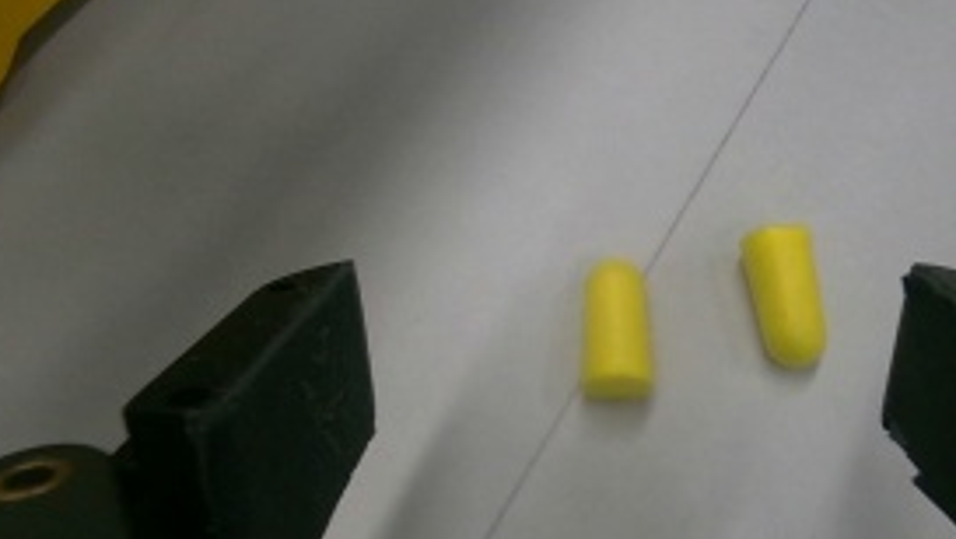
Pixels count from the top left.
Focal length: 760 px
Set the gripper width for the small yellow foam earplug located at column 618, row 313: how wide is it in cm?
1.0 centimeters
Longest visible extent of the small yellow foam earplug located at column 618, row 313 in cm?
2.4 centimeters
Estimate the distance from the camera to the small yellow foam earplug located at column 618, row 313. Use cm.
13.0 centimeters
